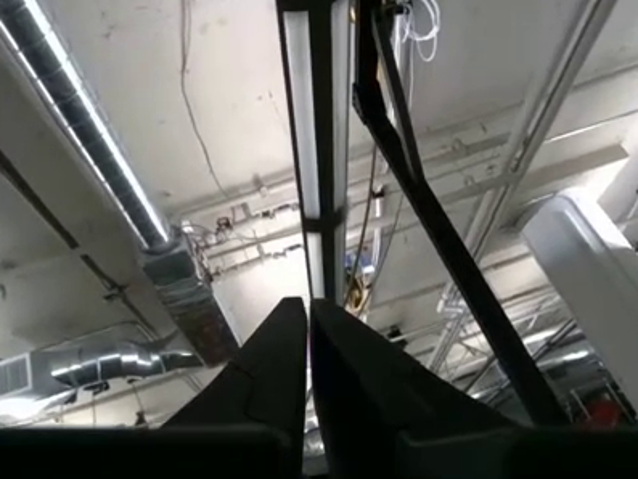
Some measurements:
Prompt: Where along the depth axis is pixel 264,171, counting from the camera in m? Digits only.
Response: 2.89

Prompt: Pixel 100,55 is how far from the camera in m? Digits only.
Response: 1.97

Prompt: How far off is pixel 264,171 from pixel 630,167 in m? Digits only.
Response: 3.02

Prompt: If I'm looking through this camera, how far away is pixel 89,413 in m? Digits only.
Response: 4.70

Prompt: What is the distance between the camera and pixel 60,359 in m? Digits only.
Response: 3.39

Prompt: Does pixel 630,167 fall at a range of less than 7 m from the camera? Return a boolean.
Response: True

Prompt: Can you tell me whether pixel 188,82 or pixel 465,151 is closer to the camera?
Response: pixel 188,82

